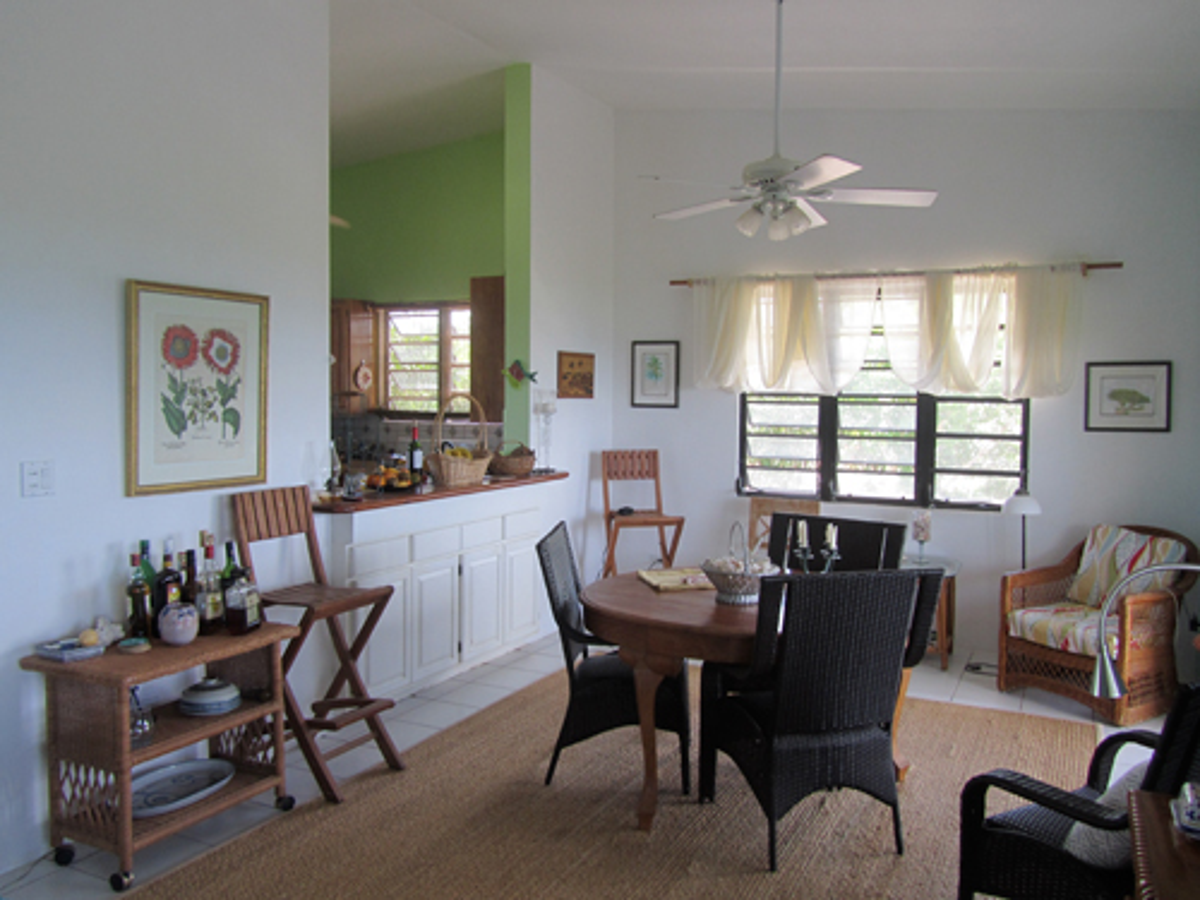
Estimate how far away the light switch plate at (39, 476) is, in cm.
290.0
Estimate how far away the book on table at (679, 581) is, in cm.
357.4
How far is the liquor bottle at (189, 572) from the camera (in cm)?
314.1
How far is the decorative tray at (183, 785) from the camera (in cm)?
317.4
